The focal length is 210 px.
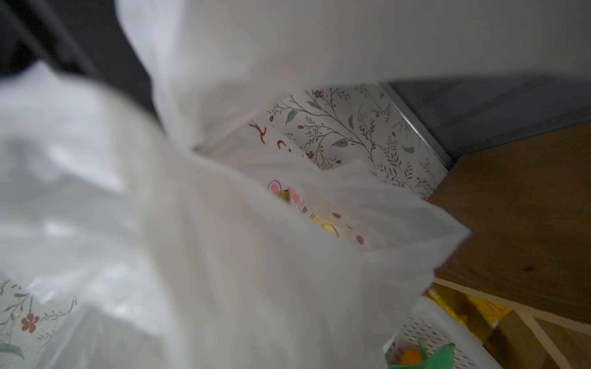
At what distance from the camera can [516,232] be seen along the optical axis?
21.8 centimetres

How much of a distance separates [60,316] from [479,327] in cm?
55.8

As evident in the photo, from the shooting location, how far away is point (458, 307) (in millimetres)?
306

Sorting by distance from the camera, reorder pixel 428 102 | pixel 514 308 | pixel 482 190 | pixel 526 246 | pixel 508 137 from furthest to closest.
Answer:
pixel 428 102 > pixel 508 137 > pixel 482 190 > pixel 526 246 > pixel 514 308

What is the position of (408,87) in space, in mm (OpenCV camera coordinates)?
(240, -168, 402)

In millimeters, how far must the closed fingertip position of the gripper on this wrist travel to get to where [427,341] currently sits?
283

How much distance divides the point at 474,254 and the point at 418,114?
0.922 feet

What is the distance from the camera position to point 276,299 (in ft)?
0.288

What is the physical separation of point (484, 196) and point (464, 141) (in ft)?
0.483

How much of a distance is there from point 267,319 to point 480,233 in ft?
0.960

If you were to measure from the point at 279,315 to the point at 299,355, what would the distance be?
0.016 metres

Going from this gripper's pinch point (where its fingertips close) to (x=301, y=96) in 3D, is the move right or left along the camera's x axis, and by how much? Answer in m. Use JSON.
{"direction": "right", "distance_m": 0.029}

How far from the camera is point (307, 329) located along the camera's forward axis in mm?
95

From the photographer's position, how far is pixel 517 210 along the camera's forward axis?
236 millimetres

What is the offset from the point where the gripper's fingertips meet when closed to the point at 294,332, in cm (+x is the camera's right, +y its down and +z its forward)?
(0.4, -0.3, -2.6)

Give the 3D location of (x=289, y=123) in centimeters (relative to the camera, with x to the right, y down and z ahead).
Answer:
(0.8, -8.8, 34.7)

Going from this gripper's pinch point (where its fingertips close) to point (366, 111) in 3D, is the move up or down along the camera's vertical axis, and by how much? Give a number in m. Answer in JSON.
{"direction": "up", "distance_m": 0.168}

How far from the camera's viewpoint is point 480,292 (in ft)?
0.657

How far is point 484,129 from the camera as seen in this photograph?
1.148 ft

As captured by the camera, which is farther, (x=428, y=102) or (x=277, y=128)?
(x=428, y=102)

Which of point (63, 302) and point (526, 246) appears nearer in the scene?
point (526, 246)

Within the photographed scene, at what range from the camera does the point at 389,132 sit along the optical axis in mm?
383

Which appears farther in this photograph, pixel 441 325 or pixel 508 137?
pixel 508 137

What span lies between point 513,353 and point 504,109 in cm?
37.0

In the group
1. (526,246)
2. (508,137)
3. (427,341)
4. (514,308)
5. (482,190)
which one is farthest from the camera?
(508,137)

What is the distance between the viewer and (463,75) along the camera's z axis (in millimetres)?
324

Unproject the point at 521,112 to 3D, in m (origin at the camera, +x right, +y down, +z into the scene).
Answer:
(0.344, -0.092, 0.301)
